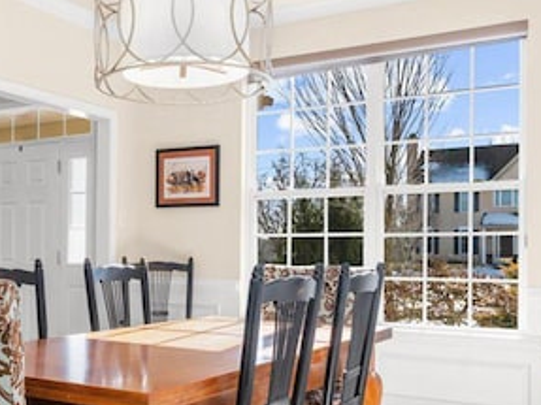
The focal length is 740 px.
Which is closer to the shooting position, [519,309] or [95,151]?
[519,309]

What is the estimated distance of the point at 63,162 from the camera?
5.49m

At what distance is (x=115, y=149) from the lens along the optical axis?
5235 mm

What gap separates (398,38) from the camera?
4.69m

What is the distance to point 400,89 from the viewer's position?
4.79 m

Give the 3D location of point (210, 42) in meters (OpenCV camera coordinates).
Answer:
(-0.20, -0.51, 2.40)

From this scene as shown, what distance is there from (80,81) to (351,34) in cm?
180

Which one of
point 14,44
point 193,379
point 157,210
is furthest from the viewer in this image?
point 157,210

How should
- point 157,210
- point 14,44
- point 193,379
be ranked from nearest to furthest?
point 193,379 → point 14,44 → point 157,210

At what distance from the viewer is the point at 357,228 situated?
4813 mm

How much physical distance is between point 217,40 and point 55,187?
11.3 feet

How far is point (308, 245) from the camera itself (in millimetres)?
4959

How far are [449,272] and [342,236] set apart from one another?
0.70m

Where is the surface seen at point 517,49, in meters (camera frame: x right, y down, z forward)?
(1.40, -0.87, 4.54)

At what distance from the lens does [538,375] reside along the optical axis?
421cm

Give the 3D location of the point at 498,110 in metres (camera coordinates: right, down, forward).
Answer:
(1.31, -0.53, 4.55)

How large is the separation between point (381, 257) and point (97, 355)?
2.80 meters

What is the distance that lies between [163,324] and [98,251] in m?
2.14

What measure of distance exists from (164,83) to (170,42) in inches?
13.2

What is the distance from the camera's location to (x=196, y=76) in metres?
2.69

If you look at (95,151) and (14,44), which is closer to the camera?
(14,44)

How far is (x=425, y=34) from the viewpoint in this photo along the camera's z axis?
182 inches

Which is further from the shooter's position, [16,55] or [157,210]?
[157,210]
